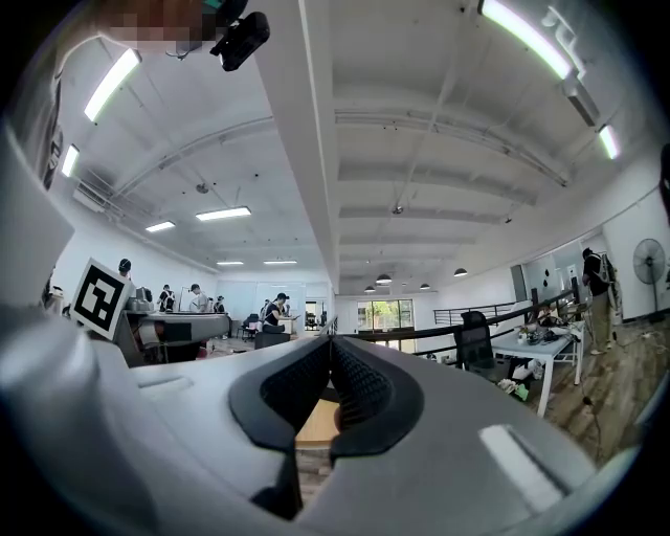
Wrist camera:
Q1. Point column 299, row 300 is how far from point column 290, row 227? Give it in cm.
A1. 298.5 centimetres

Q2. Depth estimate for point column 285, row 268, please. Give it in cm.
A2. 661.6 centimetres

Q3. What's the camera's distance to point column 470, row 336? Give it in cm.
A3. 117.0 centimetres

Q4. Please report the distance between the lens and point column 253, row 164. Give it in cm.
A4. 256.6 centimetres

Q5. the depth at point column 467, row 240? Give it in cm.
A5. 546.9 centimetres

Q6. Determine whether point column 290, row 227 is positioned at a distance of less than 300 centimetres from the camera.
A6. no

